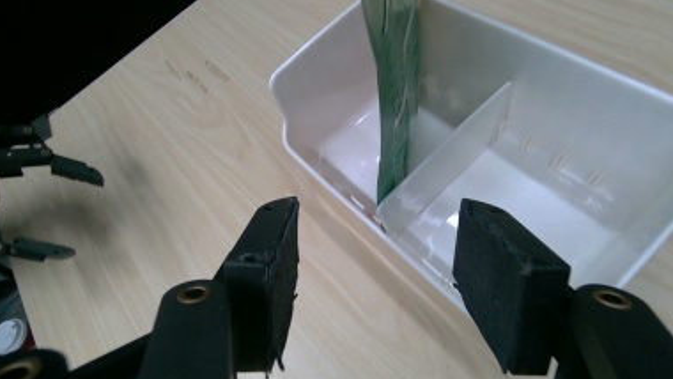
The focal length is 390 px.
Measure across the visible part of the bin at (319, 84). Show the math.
True size ≈ 23.9 cm
Opposite edges: (271, 76), (662, 243)
Size in the image = √((662 − 271)² + (243 − 76)²) = 425 px
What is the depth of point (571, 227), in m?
0.260
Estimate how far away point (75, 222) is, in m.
0.388
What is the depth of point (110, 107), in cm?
45.4
